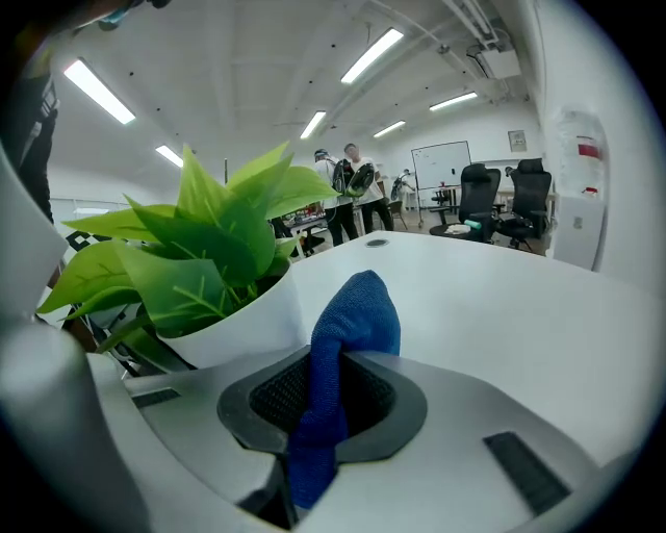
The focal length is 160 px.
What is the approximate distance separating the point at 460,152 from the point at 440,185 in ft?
2.647

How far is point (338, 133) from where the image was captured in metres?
4.193

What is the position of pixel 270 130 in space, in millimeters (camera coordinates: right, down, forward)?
(-1701, -3737, 3408)

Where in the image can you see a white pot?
[244, 323]

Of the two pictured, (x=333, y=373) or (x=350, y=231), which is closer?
(x=333, y=373)

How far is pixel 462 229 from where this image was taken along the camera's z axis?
47.00 inches

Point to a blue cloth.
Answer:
(354, 312)

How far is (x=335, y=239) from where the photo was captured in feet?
7.213

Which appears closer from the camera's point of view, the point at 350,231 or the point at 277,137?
the point at 350,231

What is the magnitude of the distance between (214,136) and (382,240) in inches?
201.48

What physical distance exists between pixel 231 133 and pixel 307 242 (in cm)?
398.2

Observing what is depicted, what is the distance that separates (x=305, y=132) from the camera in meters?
3.036

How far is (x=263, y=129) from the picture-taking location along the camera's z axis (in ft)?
10.913

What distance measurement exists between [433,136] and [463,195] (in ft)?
13.681

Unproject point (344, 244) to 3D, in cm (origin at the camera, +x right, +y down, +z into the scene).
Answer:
(4.2, -6.5, 48.1)

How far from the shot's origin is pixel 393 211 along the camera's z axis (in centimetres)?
308.2

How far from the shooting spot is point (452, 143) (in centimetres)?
217.1

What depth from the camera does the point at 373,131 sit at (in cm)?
441.6
